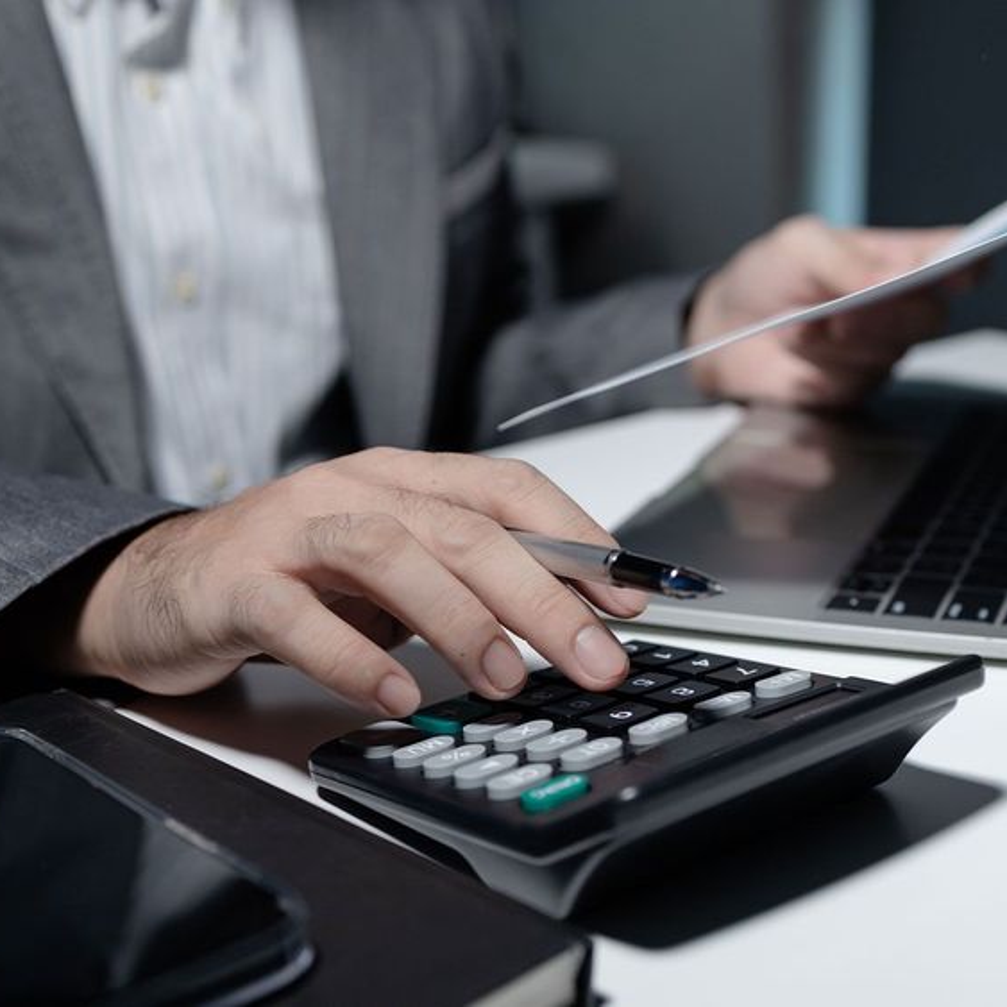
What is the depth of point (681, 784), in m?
0.354
